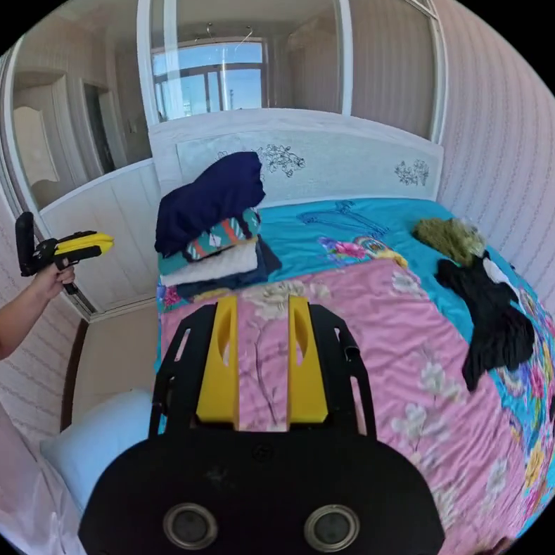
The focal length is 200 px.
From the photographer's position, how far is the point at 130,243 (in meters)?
1.074

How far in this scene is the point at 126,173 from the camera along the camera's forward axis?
821 millimetres

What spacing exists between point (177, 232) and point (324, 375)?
0.575m

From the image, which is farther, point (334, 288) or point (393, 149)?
point (393, 149)

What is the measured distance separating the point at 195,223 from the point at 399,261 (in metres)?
0.816

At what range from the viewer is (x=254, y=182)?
0.528 metres

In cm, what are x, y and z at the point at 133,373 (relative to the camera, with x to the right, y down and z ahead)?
(-99.7, 64.1, 103.0)

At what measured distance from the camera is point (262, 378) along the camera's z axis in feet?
1.432

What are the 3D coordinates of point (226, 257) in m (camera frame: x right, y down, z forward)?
(-0.168, -0.069, 0.634)

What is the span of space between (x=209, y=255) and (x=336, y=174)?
911 mm

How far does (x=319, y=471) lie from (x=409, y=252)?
1058mm

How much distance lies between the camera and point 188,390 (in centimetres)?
6.0

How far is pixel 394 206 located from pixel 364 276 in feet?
2.796

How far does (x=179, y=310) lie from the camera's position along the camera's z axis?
601 millimetres

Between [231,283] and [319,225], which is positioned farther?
[319,225]

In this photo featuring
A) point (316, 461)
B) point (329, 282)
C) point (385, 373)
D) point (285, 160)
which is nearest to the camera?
point (316, 461)

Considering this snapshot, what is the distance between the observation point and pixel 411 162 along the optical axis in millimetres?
1180

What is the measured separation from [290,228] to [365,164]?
27.92 inches

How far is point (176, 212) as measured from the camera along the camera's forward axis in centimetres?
51.3

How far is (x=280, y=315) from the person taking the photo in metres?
0.580

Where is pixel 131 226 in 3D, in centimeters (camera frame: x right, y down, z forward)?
(-89.6, -34.0, 101.1)

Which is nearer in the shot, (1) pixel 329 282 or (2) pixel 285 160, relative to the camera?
(1) pixel 329 282

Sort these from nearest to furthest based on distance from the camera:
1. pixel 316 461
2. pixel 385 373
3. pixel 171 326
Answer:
pixel 316 461
pixel 385 373
pixel 171 326
